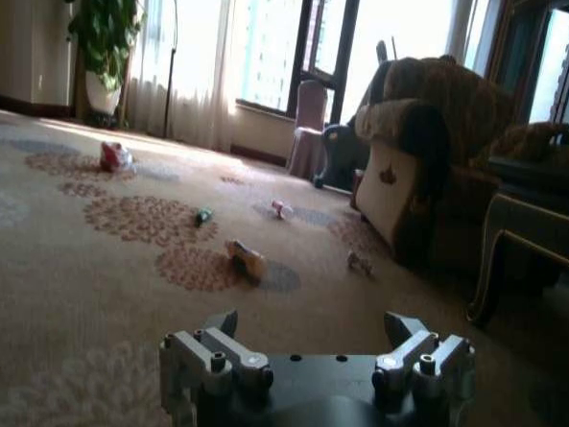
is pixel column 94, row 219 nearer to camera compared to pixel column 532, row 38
yes

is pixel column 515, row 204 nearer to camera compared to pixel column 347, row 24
yes

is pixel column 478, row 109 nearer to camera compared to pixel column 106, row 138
yes

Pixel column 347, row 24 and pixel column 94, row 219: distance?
approx. 11.8 feet

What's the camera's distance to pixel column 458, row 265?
approx. 5.4 feet

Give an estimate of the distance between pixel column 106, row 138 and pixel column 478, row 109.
approx. 9.8 feet

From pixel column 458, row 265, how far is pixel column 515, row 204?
approx. 2.1 feet

